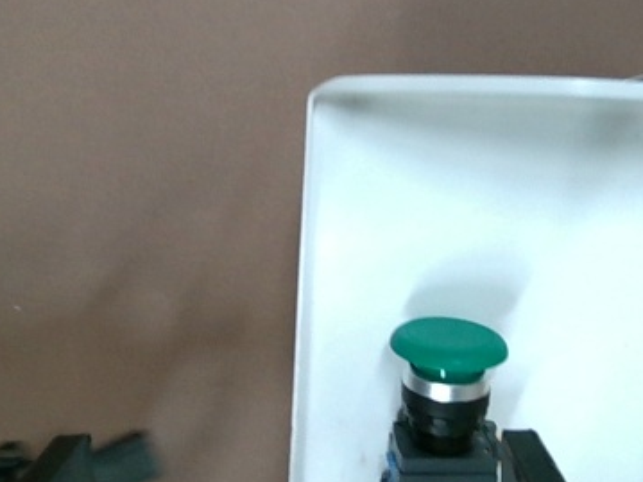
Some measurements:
gripper pushed 0.1 m where it points... still short of the green-capped button near (448, 350)?
A) Yes
B) No
B
To center the green-capped button near (448, 350) on the gripper's axis, what sideways and vertical motion is required?
A) 0.045 m right and 0.003 m up
B) 0.045 m left and 0.003 m up
A
